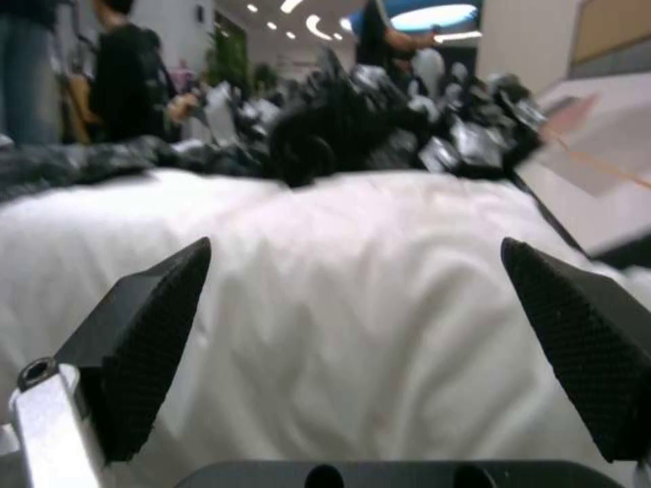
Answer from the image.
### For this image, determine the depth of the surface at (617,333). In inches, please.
I'd say 2.8 inches.

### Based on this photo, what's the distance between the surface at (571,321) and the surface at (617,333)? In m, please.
roughly 0.014 metres

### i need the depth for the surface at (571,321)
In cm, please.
About 8.6 centimetres from the camera.

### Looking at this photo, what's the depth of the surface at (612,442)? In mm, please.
The depth is 74 millimetres.

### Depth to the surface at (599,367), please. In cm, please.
Roughly 7.8 centimetres from the viewpoint.

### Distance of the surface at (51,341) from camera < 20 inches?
Yes.

